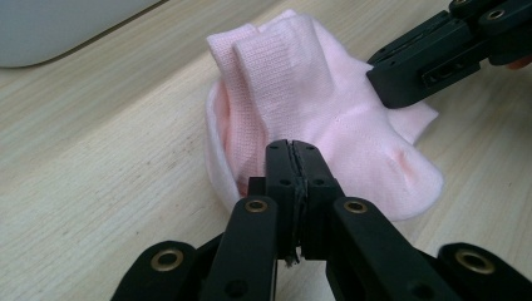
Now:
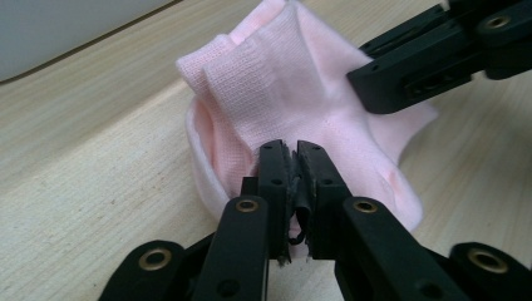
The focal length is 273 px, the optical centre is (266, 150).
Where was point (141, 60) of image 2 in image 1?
[166, 38]
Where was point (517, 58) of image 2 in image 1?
moved
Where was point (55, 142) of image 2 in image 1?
[95, 112]
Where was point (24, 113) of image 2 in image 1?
[67, 88]
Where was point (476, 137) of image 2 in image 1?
[496, 100]
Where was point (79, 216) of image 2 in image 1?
[120, 175]
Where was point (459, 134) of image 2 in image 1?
[479, 98]
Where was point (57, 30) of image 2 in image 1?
[92, 11]
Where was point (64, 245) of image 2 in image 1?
[109, 199]
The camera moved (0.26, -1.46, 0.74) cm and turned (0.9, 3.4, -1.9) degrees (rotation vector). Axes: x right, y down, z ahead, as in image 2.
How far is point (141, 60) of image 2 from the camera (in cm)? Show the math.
Same point in image 1: (166, 38)
Lens distortion: small
With the camera's turn undone = (166, 38) rotated by (-0.9, -3.4, 1.9) degrees = (152, 37)
Shift in y = 37 - 60 = -23 px
Pixels from centre = 37 - 150 = -113 px
Depth = (focal length * move down - pixels from centre * move ahead) / shift = (273 * (-1.46) - (-113) * 0.74) / (-23) = (-398.58 - (-83.62)) / (-23) = -314.96 / (-23) = 13.7 cm
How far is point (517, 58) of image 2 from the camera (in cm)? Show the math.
Same point in image 1: it moved, so can't triangulate
Depth by eye ~ 8.4 cm
